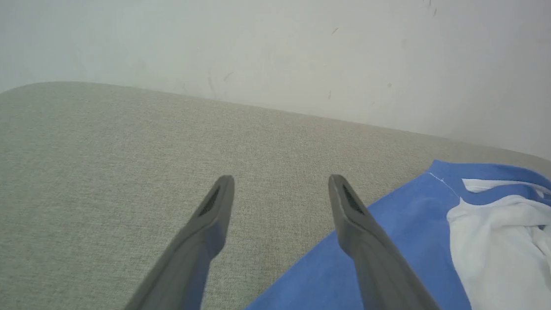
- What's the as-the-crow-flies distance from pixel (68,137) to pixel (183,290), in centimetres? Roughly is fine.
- In the real scene, pixel (68,137) and pixel (183,290) are separated by 30 cm, point to point.
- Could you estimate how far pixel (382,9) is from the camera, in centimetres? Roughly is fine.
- Relative to the camera, pixel (382,9) sits at a depth of 45 cm.
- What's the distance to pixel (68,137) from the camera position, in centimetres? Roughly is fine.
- Seen from the camera, pixel (68,137) lies at a depth of 27 cm.
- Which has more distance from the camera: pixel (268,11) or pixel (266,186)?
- Depth comparison of pixel (266,186) and pixel (268,11): the farther is pixel (268,11).
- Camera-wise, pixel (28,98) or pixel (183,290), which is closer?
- Looking at pixel (28,98) and pixel (183,290), the camera sits closer to pixel (183,290).
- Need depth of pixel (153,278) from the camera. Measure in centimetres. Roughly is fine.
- The depth at pixel (153,278) is 6 cm.
